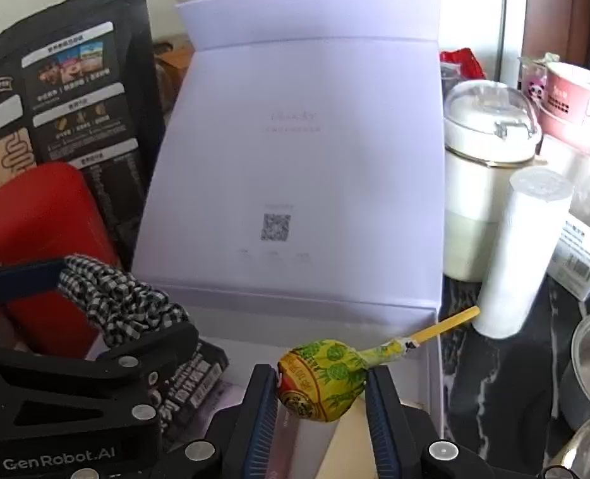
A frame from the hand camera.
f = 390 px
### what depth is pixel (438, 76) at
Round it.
27 centimeters

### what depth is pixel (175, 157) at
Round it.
30 centimeters

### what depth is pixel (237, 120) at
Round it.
30 centimeters

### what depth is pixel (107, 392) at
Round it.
11 centimeters

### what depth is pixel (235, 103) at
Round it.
30 centimeters

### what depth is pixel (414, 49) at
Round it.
29 centimeters

